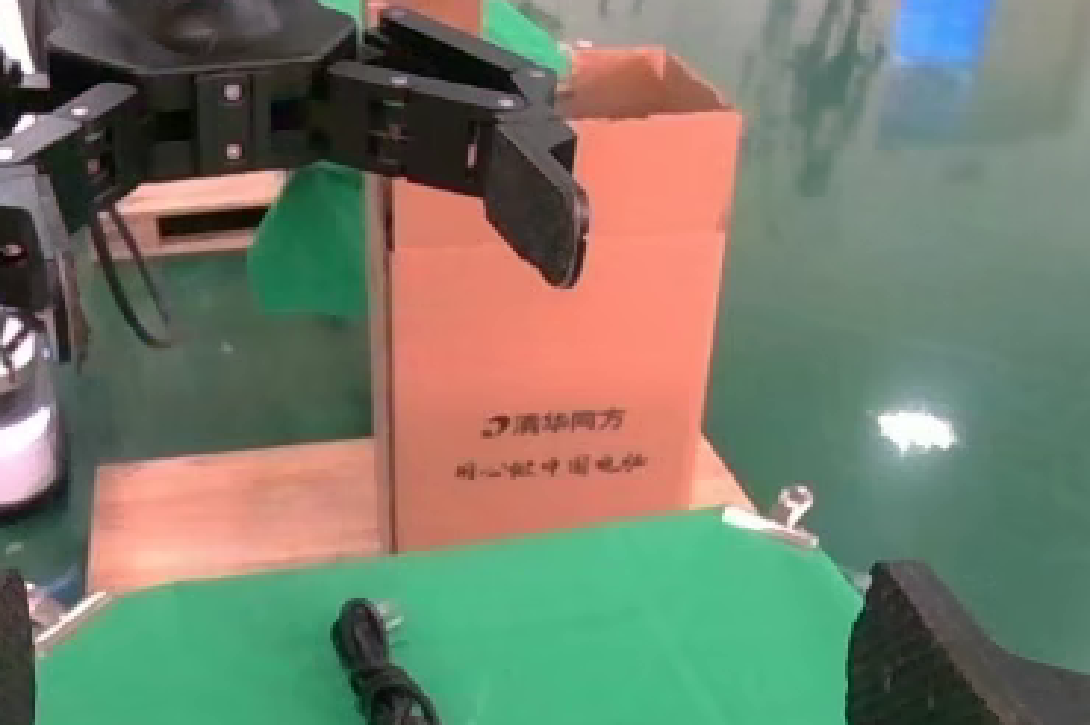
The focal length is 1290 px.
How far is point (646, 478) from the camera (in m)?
1.489
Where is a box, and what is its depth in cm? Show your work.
Position in the image: (537, 378)
Edges: (378, 305), (717, 291)
Apparent size = √((717 − 378)² + (305 − 291)²) = 339 px
Physical size ≈ 35.8 cm
Distance from the camera = focal length × physical size ÷ apparent size = 1290 × 35.8 ÷ 339 = 136.2 cm
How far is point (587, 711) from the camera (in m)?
0.843
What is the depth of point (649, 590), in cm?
95.2
